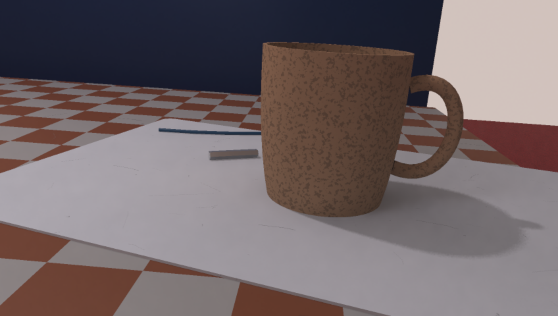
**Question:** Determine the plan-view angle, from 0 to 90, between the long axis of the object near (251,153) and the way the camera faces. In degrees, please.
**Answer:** 68

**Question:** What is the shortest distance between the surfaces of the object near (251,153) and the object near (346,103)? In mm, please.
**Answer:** 49

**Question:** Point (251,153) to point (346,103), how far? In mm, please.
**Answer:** 152

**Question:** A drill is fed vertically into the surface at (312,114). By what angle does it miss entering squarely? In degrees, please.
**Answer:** 88

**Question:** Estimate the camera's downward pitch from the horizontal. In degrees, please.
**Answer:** 17

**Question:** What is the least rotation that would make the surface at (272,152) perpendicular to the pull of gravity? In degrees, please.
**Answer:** 84

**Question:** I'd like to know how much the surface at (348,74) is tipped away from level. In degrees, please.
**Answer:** 90

